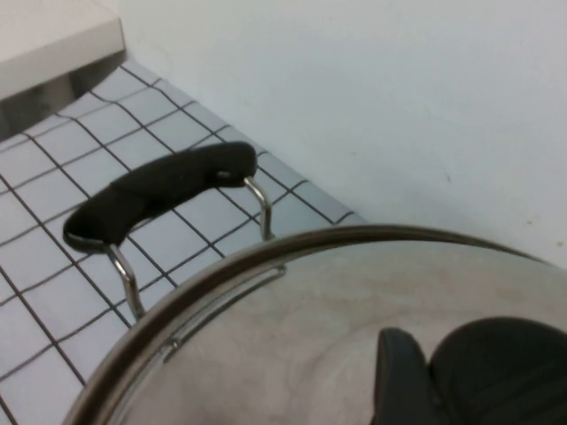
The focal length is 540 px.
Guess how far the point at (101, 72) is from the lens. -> ~54.7 centimeters
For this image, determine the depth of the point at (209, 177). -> ~21.7 centimeters
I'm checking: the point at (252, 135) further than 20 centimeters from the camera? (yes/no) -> yes
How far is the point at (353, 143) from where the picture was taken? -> ~36.3 centimeters
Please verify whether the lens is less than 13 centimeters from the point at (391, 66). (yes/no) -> no
